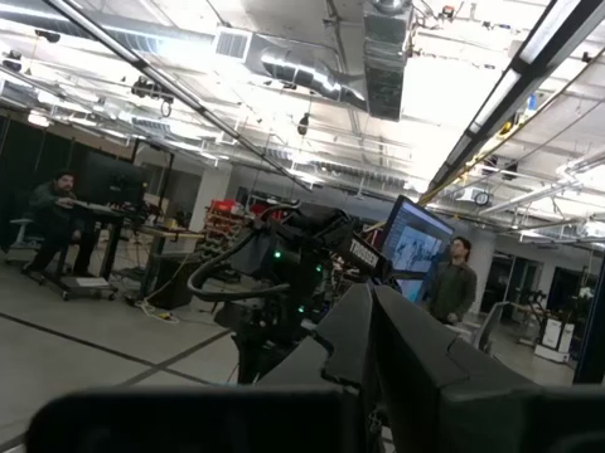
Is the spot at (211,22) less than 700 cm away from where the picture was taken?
Yes
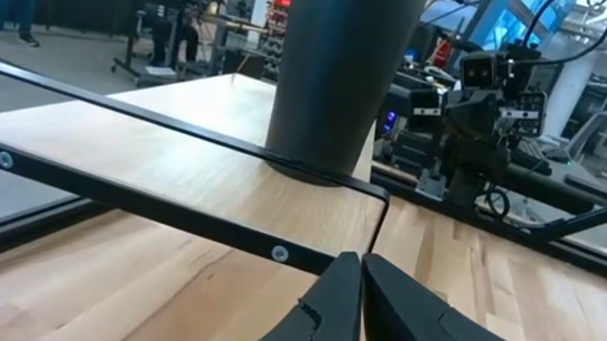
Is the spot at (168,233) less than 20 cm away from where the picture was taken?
No
